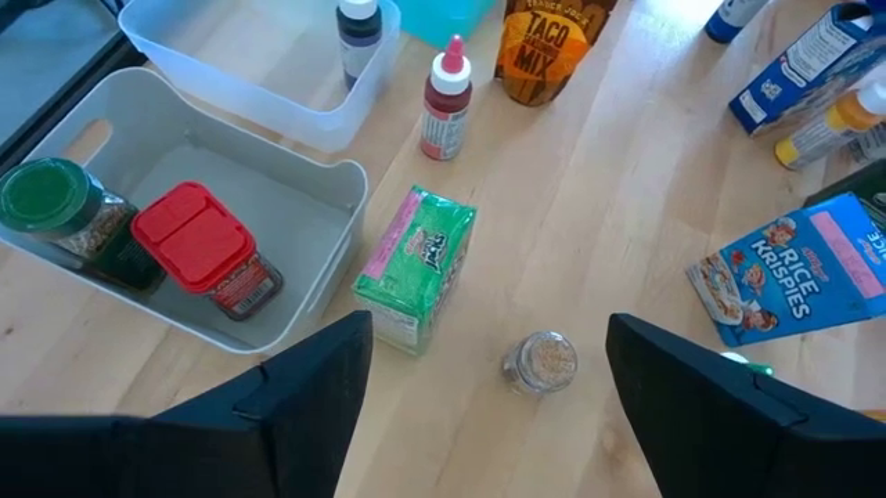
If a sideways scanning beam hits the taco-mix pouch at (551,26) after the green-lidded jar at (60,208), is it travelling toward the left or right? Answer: right
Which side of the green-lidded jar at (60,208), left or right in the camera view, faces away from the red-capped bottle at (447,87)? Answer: left
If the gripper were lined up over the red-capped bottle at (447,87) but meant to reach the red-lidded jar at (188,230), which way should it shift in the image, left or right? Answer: left
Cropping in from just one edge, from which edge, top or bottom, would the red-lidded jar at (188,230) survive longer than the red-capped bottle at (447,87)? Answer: top
